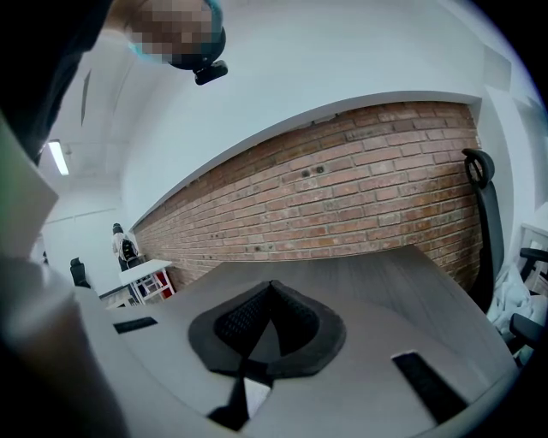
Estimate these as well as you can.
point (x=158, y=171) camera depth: 93.9 cm.
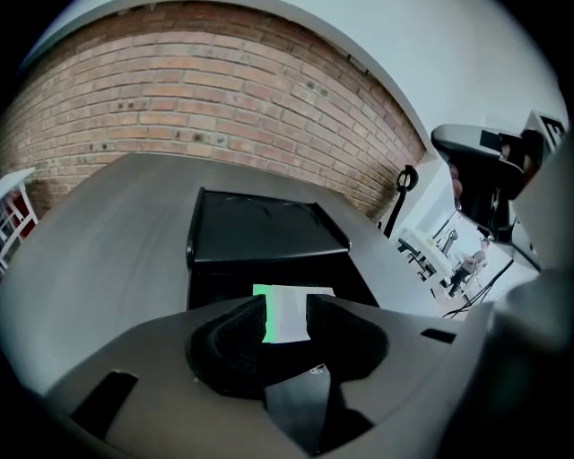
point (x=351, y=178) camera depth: 77.7 cm.
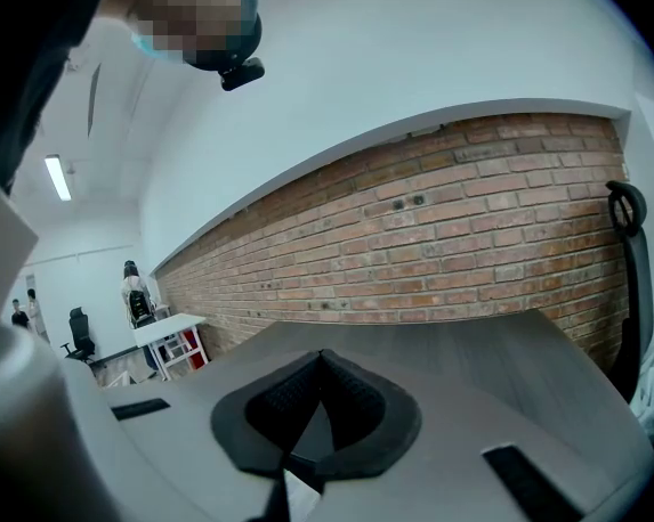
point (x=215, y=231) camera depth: 111.9 cm.
